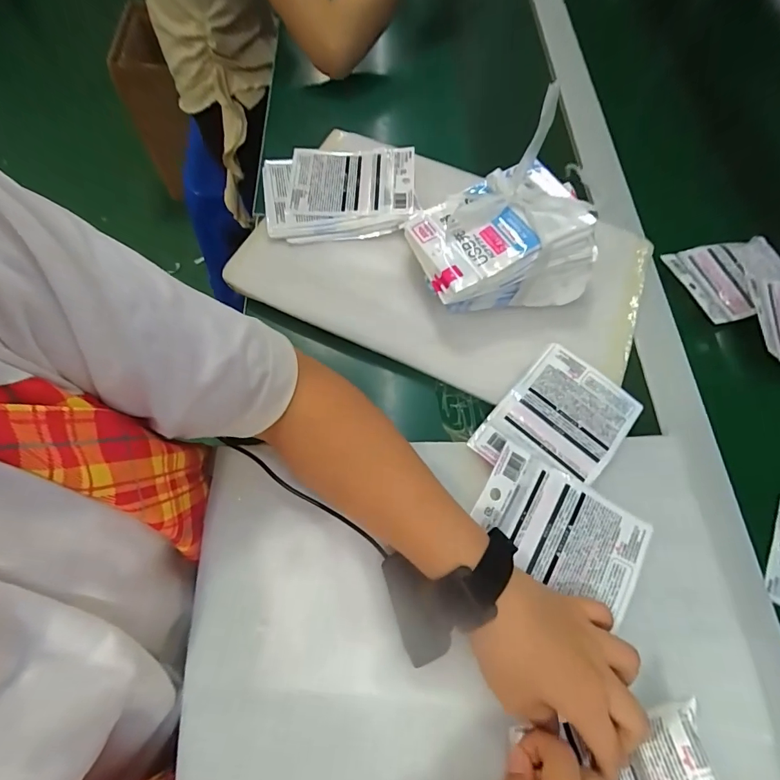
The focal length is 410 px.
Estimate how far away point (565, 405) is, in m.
0.364
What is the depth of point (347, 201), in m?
0.439
